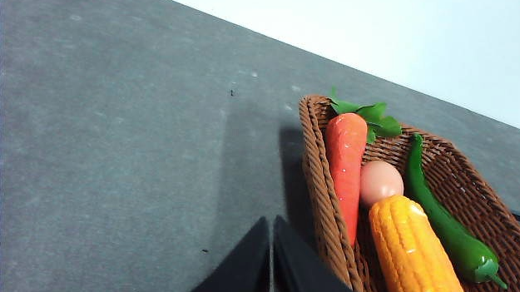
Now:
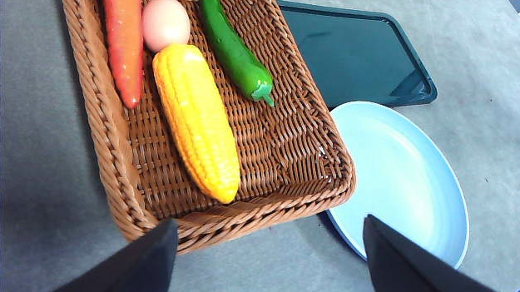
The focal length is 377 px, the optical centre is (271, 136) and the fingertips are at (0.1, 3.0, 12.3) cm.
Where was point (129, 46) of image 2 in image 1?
[350, 192]
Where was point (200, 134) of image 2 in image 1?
[432, 287]
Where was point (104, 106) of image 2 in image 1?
[341, 224]
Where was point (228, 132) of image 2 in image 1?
out of view
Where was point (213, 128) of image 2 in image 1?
[447, 283]
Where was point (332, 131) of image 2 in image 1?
out of view
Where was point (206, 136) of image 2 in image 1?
[440, 291]
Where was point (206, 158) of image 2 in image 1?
out of view
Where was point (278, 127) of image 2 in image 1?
out of view
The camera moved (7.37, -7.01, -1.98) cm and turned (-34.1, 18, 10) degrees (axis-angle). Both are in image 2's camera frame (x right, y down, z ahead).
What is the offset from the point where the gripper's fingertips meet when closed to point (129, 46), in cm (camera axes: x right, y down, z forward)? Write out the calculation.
Same point in image 1: (350, 192)
Lens distortion: small
Corrected for the turn = (350, 192) rotated by (34.1, -18, -10) degrees = (217, -50)
Shift in y = -50 - 46 = -96 px
Pixels from centre = -50 - 136 = -186 px
Depth = (focal length × move down - pixels from centre × move ahead) / shift = (377 × (-7.01) - (-186) × (-1.98)) / (-96) = (-2642.77 - 368.28) / (-96) = -3011.05 / (-96) = 31.4 cm
Right of the camera = (x - centre x) × depth / focal length = (129 - 271) × 31.4 / 377 = -11.8 cm
Down from the camera = (y - centre y) × depth / focal length = (46 - 136) × 31.4 / 377 = -7.5 cm
Offset = (right, down, depth) - fingertips = (-11.8, -7.5, 31.4) - (0.1, 3.0, 12.3) = (-11.9, -10.5, 19.1) cm
Would the fingertips close on that exact spot? no
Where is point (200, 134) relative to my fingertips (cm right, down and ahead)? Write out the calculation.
Same point in image 1: (432, 287)
Lens distortion: small
Corrected for the turn = (432, 287) rotated by (34.1, -18, -10) degrees = (301, 34)
Shift in x = 301 - 200 = 101 px
Pixels from centre = 301 - 271 = 30 px
Depth = (focal length × move right - pixels from centre × move ahead) / shift = (377 × 7.37 - 30 × (-1.98)) / 101 = (2778.49 - (-59.4)) / 101 = 2837.89 / 101 = 28.1 cm
Right of the camera = (x - centre x) × depth / focal length = (200 - 271) × 28.1 / 377 = -5.3 cm
Down from the camera = (y - centre y) × depth / focal length = (134 - 136) × 28.1 / 377 = -0.1 cm
Offset = (right, down, depth) - fingertips = (-5.3, -0.1, 28.1) - (0.1, 3.0, 12.3) = (-5.4, -3.1, 15.8) cm
Would the fingertips close on that exact spot? no
